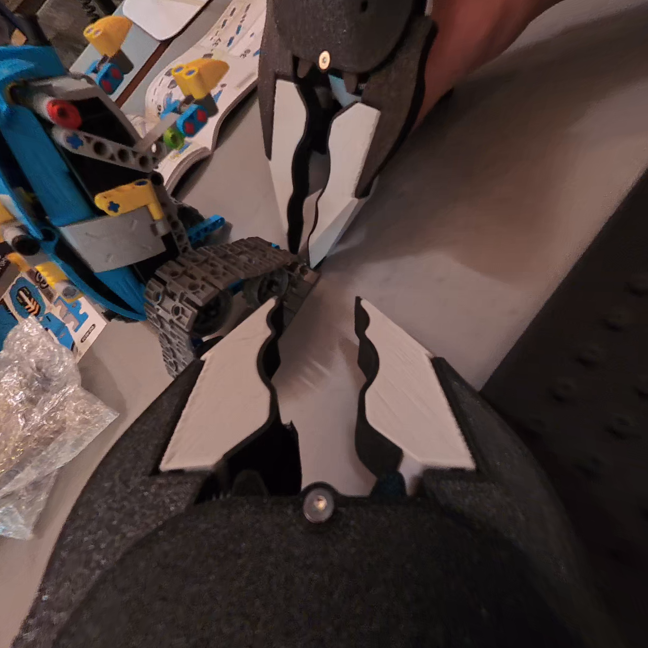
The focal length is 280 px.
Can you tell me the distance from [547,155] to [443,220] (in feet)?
0.25

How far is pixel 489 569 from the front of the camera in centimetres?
4.4

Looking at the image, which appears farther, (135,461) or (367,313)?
(367,313)

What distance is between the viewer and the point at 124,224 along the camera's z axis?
12.4 centimetres

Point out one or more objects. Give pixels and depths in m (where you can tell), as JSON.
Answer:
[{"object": "toy vehicle", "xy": [64, 210], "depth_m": 0.112}, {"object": "open instruction booklet", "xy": [234, 70]}, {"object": "printed box", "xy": [64, 317], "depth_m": 0.282}, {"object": "crumpled clear plastic bag", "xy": [32, 406]}, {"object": "pale table", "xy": [457, 246], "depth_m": 0.186}]

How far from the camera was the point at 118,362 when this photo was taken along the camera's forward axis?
24.7 cm

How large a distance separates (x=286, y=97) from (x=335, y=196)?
59mm

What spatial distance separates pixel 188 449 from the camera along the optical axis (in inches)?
2.55

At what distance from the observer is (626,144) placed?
0.559 ft

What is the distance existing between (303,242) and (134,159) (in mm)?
121

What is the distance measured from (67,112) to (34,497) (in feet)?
0.92

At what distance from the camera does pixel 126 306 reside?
149mm

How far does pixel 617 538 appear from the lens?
115 mm

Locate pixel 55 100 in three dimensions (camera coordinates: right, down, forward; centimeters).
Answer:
(-9.3, -7.7, 9.5)

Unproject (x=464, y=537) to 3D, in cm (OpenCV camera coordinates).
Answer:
(2.4, 3.7, 4.7)

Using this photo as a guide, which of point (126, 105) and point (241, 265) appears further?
point (126, 105)

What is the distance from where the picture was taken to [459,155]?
201mm

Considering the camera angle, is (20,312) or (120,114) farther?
(20,312)
